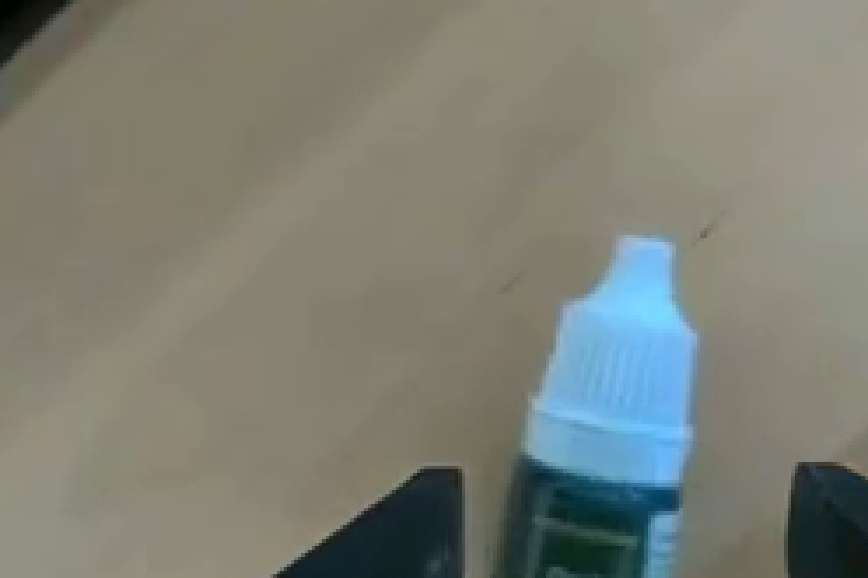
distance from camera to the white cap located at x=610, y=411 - 12 cm
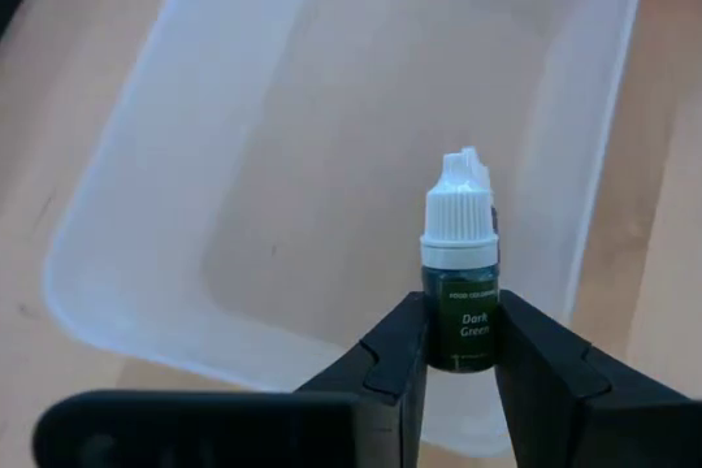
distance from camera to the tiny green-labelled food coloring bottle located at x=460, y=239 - 9 cm
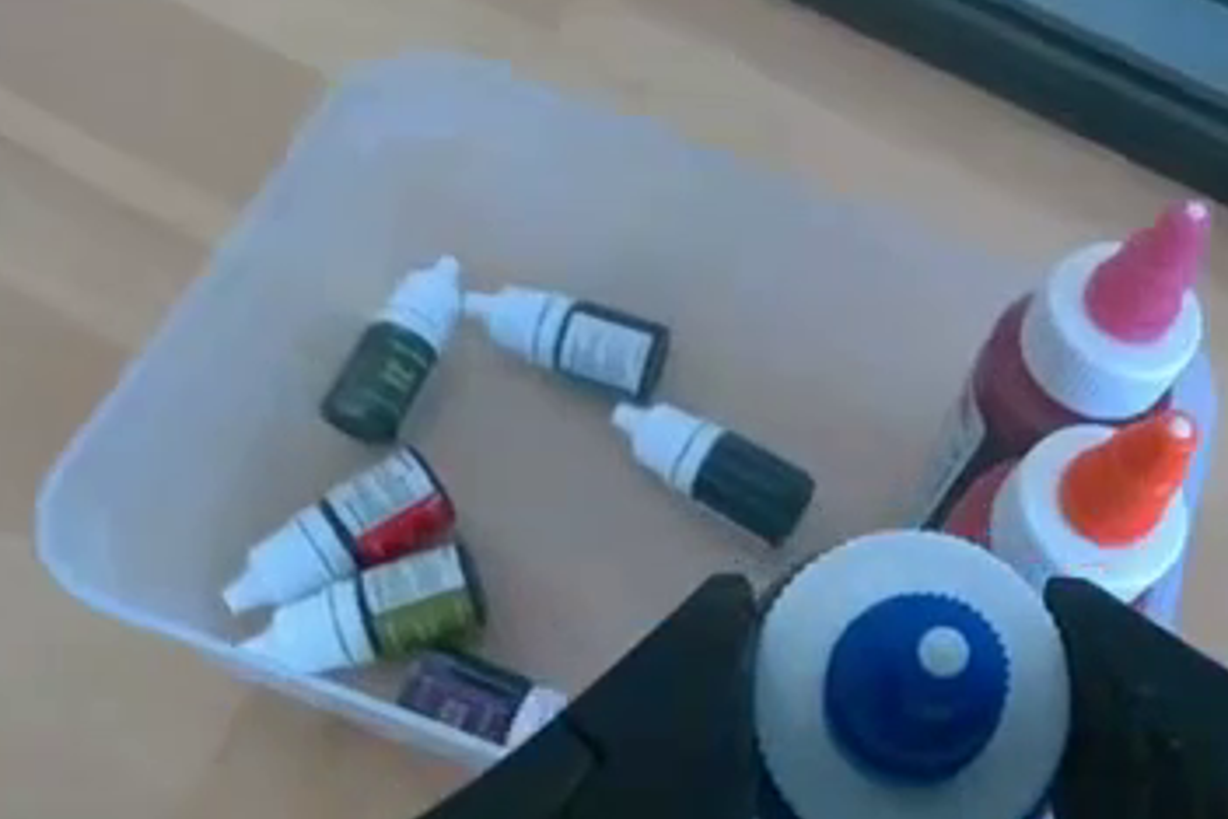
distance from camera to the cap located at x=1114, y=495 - 17 cm
